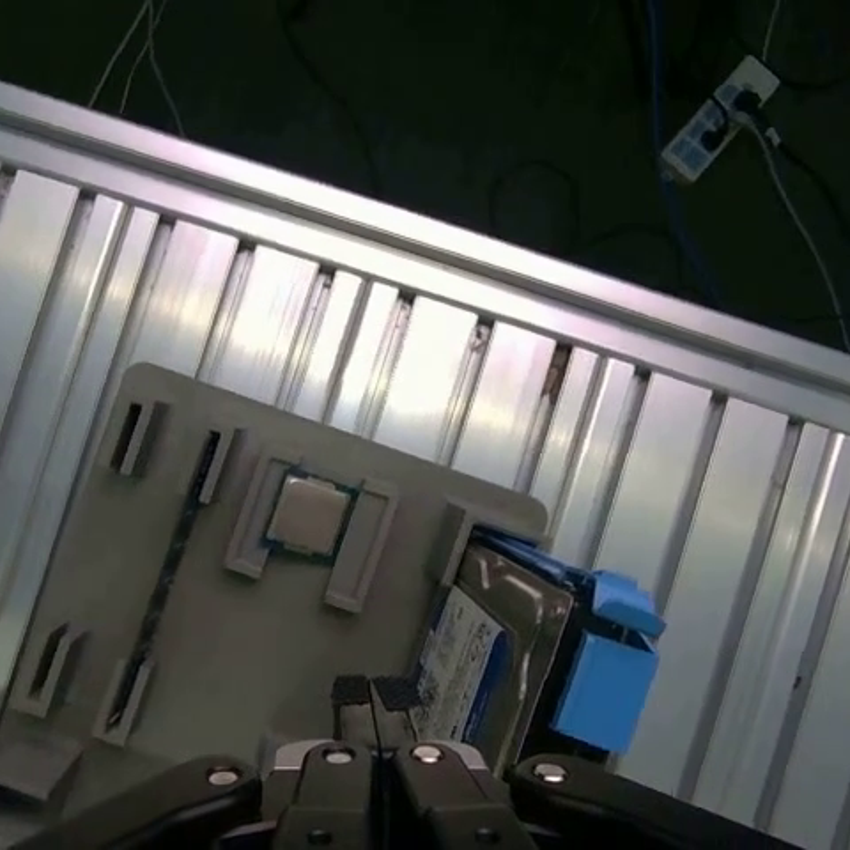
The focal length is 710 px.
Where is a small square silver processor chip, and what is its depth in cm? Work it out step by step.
Pixel: (310, 509)
Edge pixels: (297, 551), (321, 480)
Apparent span = √((321 - 297)² + (551 - 480)²) = 75 px
Physical span ≈ 3.3 cm
Depth = focal length · physical span / apparent span = 710 · 3.3 / 75 = 31.2 cm
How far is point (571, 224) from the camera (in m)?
1.188
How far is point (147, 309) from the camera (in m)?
0.336
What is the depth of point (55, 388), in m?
0.334
